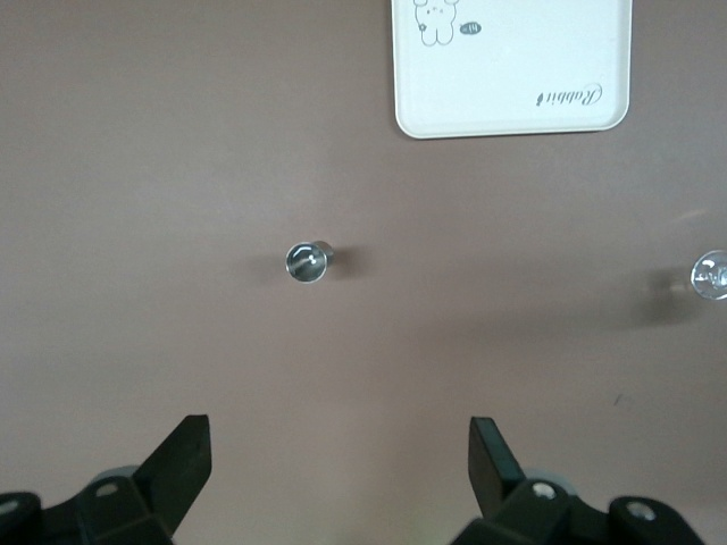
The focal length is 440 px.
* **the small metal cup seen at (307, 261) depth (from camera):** 52 cm
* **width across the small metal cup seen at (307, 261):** 5 cm
